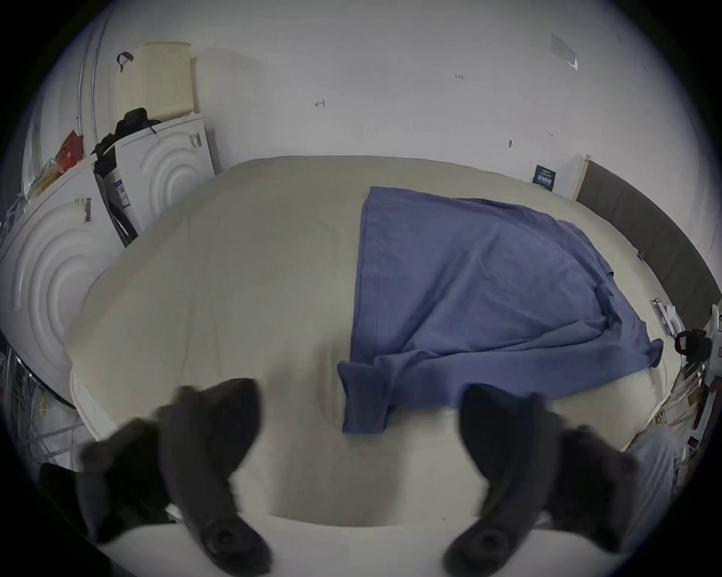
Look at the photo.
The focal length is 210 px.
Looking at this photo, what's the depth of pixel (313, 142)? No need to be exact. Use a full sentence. Pixel (313, 142) lies at roughly 35 inches from the camera.
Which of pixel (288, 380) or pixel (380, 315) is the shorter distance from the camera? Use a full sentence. Of pixel (288, 380) and pixel (380, 315), the camera is closer to pixel (288, 380).
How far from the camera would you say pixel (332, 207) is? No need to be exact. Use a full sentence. The camera is separated from pixel (332, 207) by 17 inches.
